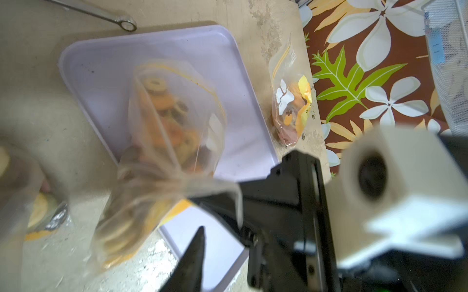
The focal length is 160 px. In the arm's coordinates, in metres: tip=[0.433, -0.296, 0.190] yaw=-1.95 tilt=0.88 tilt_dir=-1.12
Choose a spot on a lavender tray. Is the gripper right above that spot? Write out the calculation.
Lavender tray: pixel (101, 63)
Going straight down, the gripper lands at: (155, 197)
Offset right in the image ~ -0.071 m
Offset up in the image ~ 0.154 m
Image right, in the arm's axes = (cos(yaw), sin(yaw)) = (cos(-1.95), sin(-1.95)) = (-0.370, -0.929)
Image up, in the arm's axes = (-sin(yaw), cos(yaw)) = (0.929, -0.370)
Move = offset right * image right + offset up * image up = -0.071 * (-0.370, -0.929) + 0.154 * (0.929, -0.370) = (0.169, 0.009) m
New position = tip + move = (0.433, -0.296) + (0.169, 0.009) = (0.602, -0.287) m
Distance to move = sqrt(0.169**2 + 0.009**2) = 0.169 m
Lined up (within 0.02 m)? 0.169 >= 0.02, so no
